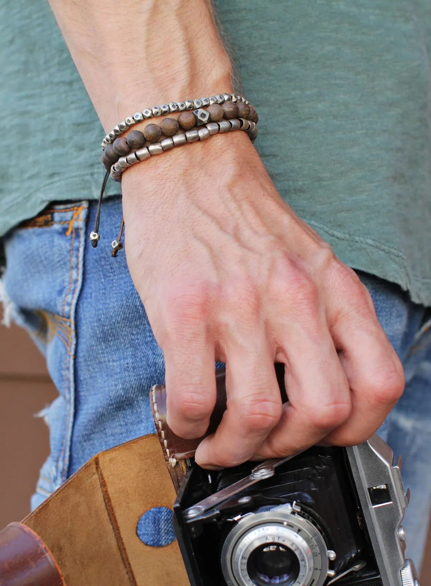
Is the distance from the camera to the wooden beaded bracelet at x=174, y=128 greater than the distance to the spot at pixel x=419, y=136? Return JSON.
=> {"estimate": false}
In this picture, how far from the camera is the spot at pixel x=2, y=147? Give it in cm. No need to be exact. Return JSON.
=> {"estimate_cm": 44}
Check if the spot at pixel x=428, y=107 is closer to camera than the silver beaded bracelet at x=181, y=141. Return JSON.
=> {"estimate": false}
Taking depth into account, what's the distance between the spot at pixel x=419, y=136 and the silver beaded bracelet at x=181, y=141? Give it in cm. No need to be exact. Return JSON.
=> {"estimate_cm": 15}
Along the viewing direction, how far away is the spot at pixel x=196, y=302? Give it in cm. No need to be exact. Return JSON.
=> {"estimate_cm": 33}
